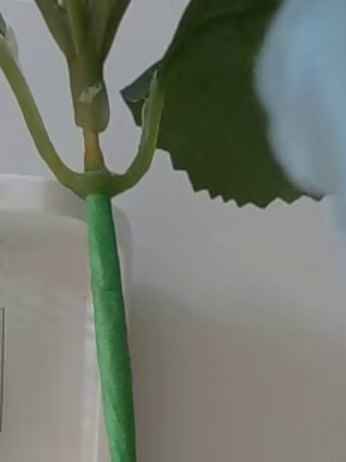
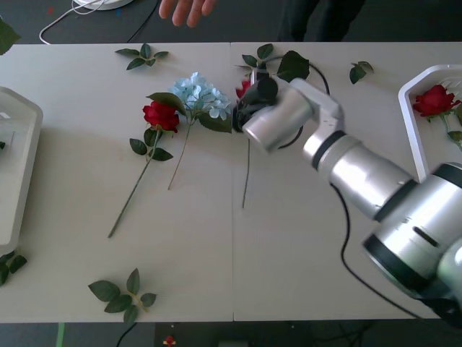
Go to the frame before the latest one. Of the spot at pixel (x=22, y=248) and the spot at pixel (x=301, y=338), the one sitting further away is the spot at pixel (x=301, y=338).
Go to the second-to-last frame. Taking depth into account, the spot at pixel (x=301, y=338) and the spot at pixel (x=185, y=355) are 78 mm apart.
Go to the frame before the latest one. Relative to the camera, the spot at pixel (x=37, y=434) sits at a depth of 337 mm.
